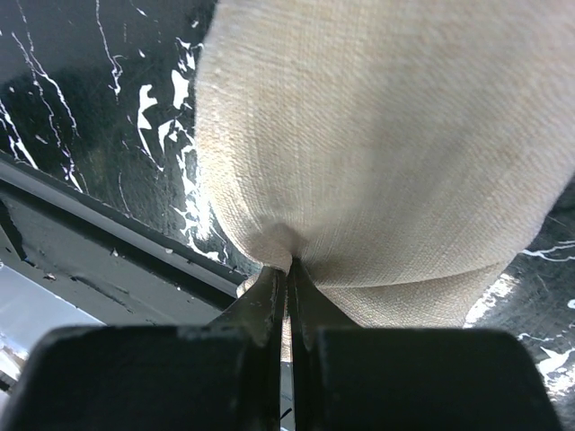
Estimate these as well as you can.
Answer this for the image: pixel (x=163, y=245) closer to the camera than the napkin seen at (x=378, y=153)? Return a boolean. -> False
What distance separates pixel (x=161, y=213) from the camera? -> 0.180 meters.
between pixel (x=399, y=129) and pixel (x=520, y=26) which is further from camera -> Pixel (x=399, y=129).
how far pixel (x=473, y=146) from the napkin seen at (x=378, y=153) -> 0.026 meters.
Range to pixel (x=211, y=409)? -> 0.029 meters.
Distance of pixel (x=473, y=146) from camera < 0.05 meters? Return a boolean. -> False
